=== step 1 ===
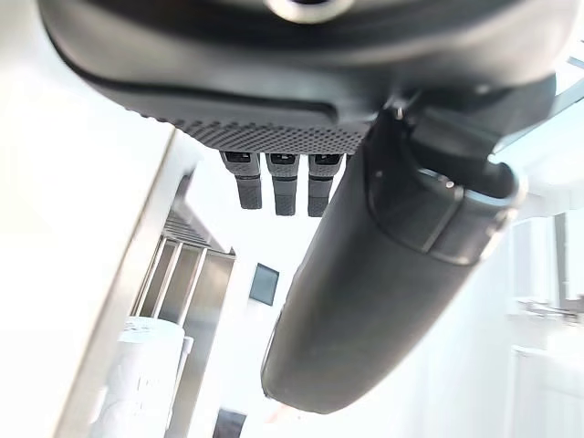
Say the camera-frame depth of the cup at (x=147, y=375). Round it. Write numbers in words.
twenty-four centimetres
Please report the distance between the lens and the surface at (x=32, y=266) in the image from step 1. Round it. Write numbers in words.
nine centimetres
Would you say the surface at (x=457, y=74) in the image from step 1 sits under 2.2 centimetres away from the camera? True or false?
false
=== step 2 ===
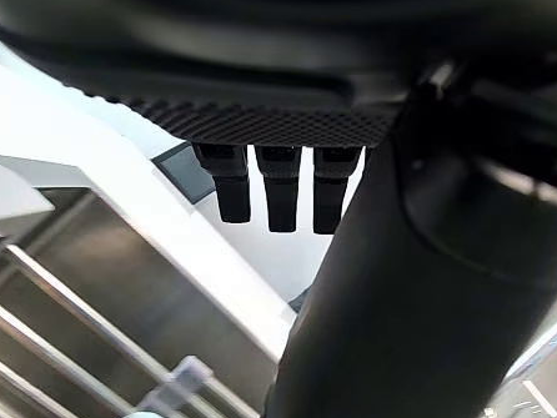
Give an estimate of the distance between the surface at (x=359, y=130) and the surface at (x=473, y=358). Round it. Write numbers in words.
four centimetres
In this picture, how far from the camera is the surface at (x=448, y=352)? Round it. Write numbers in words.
five centimetres
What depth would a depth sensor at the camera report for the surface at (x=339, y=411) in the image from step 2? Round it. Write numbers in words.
six centimetres
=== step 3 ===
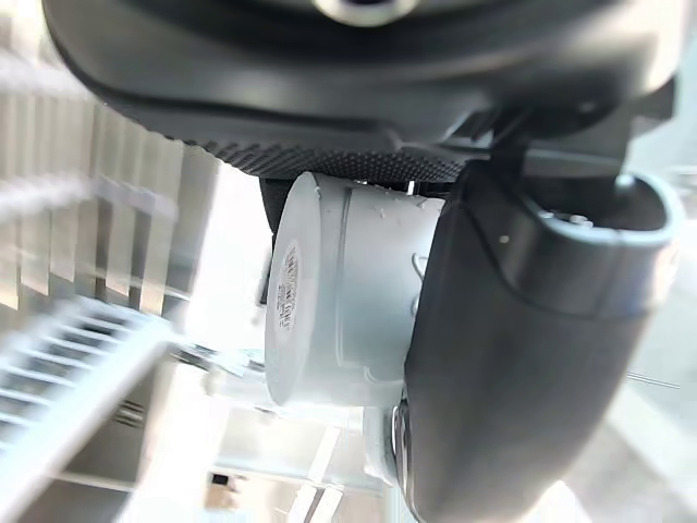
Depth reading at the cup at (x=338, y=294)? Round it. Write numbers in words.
seven centimetres
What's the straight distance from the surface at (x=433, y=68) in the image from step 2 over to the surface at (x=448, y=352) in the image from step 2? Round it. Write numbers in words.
four centimetres
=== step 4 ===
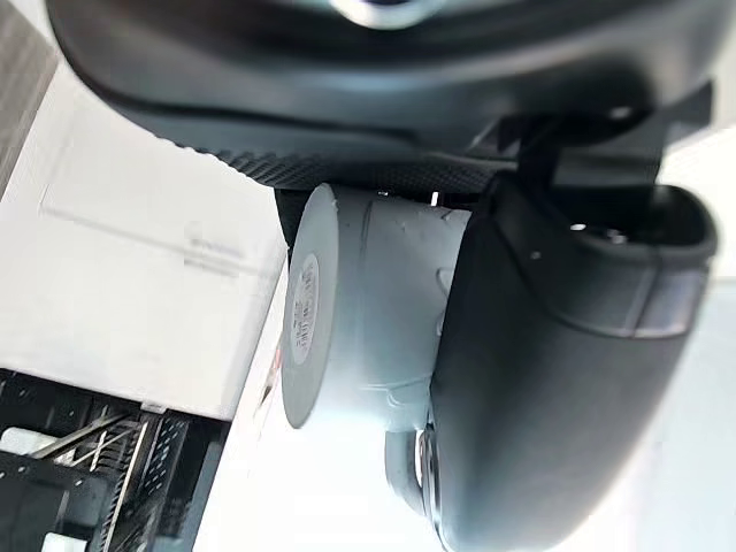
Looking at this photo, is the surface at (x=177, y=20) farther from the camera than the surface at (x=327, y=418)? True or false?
false
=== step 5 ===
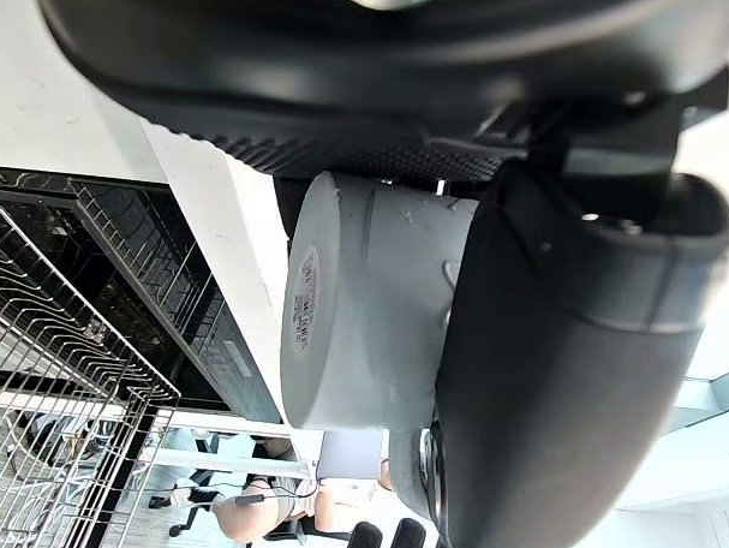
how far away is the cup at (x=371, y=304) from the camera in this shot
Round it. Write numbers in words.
seven centimetres
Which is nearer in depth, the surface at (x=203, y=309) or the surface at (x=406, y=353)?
the surface at (x=406, y=353)
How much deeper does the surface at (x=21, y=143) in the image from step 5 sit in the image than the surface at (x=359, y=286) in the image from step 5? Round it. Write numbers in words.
nineteen centimetres
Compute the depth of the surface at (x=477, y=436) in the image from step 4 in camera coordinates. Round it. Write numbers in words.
six centimetres
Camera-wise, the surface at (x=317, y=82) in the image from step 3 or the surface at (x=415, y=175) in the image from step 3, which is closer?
the surface at (x=317, y=82) in the image from step 3
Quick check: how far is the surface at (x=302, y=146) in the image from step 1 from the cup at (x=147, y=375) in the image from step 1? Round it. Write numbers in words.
twenty-six centimetres
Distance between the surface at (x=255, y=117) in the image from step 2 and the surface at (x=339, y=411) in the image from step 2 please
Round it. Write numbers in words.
five centimetres
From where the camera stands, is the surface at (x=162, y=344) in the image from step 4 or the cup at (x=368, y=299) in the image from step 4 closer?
the cup at (x=368, y=299) in the image from step 4
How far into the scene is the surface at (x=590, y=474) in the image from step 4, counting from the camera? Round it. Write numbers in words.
six centimetres
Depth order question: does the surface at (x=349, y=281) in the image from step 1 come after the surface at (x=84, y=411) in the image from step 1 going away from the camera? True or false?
false
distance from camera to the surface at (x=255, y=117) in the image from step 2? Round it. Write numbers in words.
seven centimetres
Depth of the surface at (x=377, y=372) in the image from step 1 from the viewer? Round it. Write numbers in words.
eight centimetres
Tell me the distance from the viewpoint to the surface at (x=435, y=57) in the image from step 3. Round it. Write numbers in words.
four centimetres
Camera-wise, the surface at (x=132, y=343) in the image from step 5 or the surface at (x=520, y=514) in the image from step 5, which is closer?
the surface at (x=520, y=514) in the image from step 5
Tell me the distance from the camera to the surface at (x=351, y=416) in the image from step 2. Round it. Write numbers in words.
six centimetres
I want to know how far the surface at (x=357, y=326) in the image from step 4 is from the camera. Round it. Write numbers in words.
seven centimetres
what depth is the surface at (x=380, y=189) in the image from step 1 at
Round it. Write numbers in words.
five centimetres
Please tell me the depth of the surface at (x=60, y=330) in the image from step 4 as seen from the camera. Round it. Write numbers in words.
ninety centimetres
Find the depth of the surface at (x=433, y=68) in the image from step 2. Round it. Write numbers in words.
five centimetres
